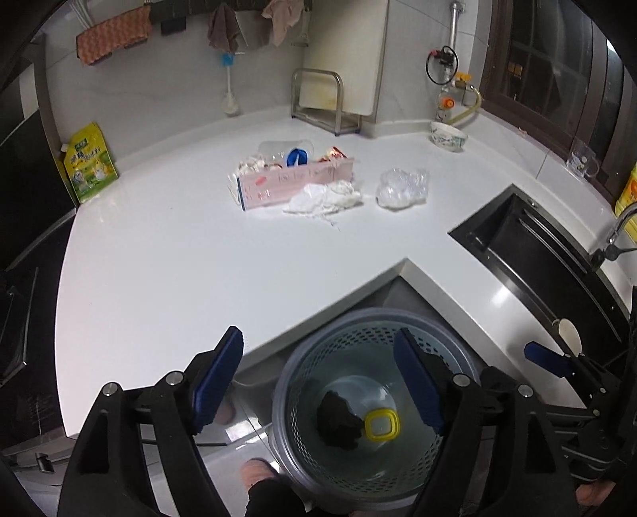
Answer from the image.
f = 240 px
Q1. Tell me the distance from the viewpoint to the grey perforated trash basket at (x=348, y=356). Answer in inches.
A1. about 15.6 in

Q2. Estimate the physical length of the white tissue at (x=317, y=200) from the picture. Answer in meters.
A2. about 0.103 m

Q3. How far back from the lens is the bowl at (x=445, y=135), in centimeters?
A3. about 51.4 cm

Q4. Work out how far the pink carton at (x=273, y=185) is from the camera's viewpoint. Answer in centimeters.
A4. about 32.4 cm

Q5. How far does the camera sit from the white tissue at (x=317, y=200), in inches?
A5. about 12.6 in

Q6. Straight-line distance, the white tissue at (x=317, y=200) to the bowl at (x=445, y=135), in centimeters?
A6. about 46.7 cm

